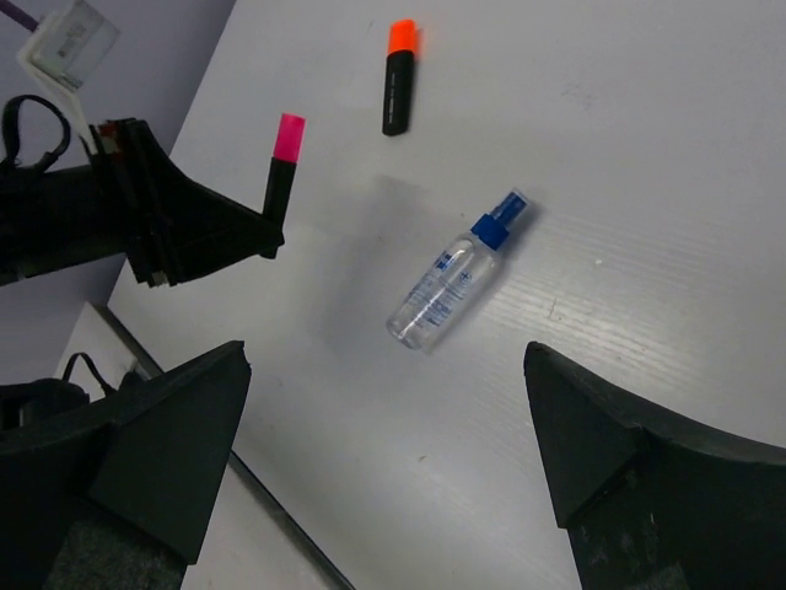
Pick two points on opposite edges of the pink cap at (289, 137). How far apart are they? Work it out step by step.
Actual size ≈ 3.2 cm
Edge pixels: (285, 160), (294, 114)
Size in the image = sqrt((294 - 285)^2 + (160 - 114)^2) = 47 px
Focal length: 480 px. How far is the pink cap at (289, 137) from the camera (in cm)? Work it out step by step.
Depth = focal length * actual size / size in the image = 480 * 3.2 / 47 = 32.7 cm
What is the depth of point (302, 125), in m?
0.338
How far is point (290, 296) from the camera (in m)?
0.454
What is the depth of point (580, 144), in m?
0.319
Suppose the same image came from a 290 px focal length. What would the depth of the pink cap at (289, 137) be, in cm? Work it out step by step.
Depth = focal length * actual size / size in the image = 290 * 3.2 / 47 = 19.7 cm
